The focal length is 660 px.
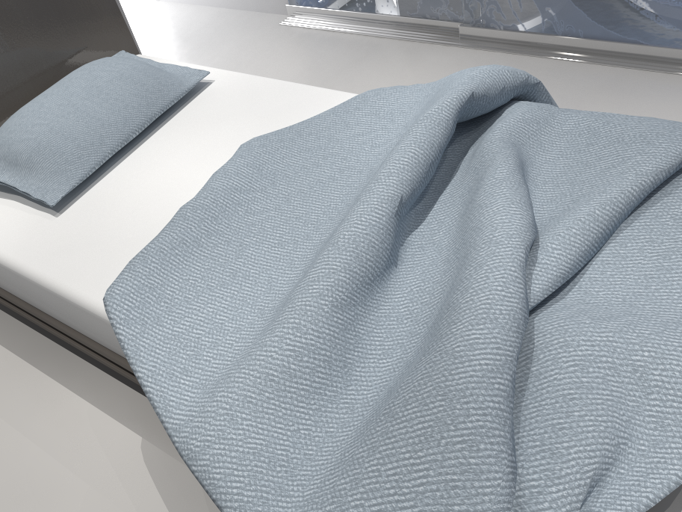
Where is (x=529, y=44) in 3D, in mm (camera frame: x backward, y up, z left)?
(-2799, 886, -792)

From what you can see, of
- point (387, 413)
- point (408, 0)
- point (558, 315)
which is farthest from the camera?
point (408, 0)

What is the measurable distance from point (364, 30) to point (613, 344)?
8.28ft

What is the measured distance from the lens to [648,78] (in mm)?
2493

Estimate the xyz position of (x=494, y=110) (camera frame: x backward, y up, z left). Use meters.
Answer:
(-1.69, 0.37, -0.39)

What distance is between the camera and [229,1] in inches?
147

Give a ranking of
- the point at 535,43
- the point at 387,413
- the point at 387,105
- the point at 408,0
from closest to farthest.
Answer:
the point at 387,413
the point at 387,105
the point at 535,43
the point at 408,0

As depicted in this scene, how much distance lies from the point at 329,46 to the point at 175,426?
7.86 ft

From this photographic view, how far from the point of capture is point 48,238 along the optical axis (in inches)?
68.7

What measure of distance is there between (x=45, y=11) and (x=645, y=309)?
2.08 meters

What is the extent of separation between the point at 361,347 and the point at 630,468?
480mm

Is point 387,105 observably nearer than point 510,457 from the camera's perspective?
No

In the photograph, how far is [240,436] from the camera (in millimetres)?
1116

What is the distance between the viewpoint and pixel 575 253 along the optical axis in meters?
1.25

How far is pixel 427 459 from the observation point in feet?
3.08

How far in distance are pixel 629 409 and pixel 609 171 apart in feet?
1.87

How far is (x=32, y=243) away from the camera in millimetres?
1742

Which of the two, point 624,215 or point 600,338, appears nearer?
point 600,338

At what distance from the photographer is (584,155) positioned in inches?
58.7

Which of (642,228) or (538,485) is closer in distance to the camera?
(538,485)

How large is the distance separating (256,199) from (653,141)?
0.90 m

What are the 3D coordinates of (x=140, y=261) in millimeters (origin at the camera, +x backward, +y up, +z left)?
(-1463, -13, 444)

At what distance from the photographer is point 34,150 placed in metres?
1.87
